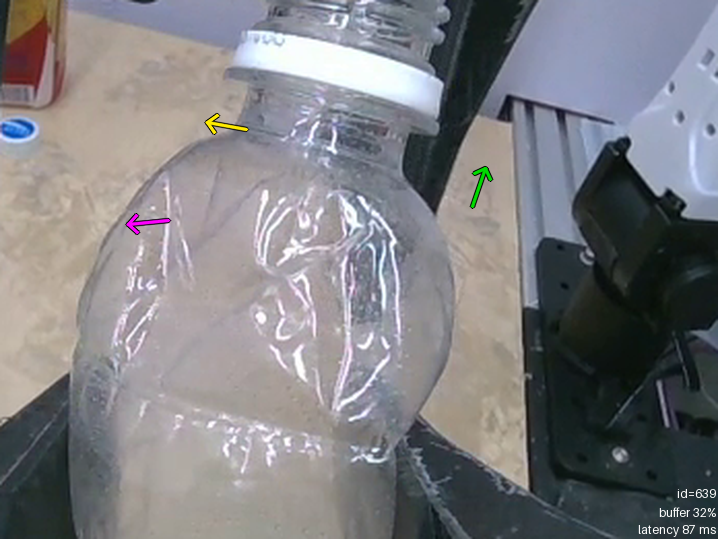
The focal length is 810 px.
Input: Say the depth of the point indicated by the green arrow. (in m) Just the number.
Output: 0.668
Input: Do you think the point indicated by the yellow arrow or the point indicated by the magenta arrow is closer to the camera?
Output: point indicated by the magenta arrow
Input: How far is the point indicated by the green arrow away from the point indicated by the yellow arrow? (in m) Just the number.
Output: 0.228
